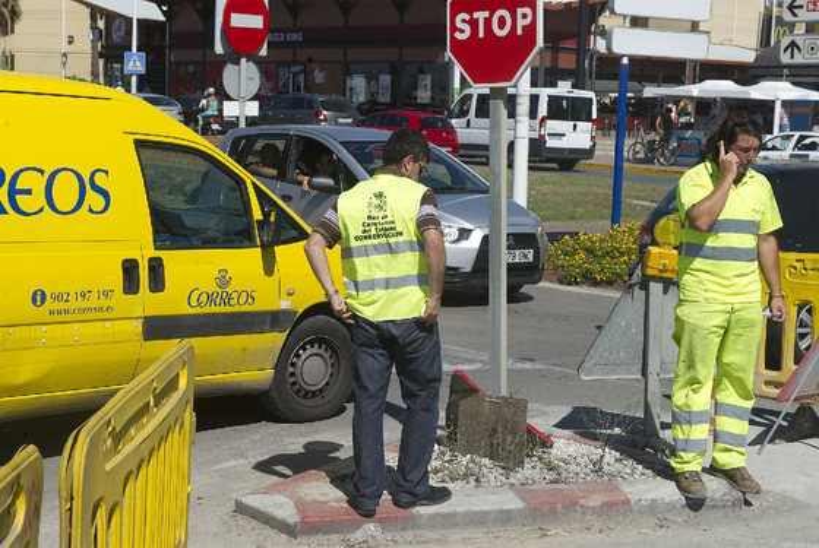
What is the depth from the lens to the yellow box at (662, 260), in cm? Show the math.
Edges: (643, 262), (677, 262)
Real size across the line of sight ≈ 17.8 cm
Size in pixels = 677 - 643 = 34 px
Focal length ≈ 1270 px
Distance = focal length * real size / size in pixels = 1270 * 17.8 / 34 = 664.9 cm
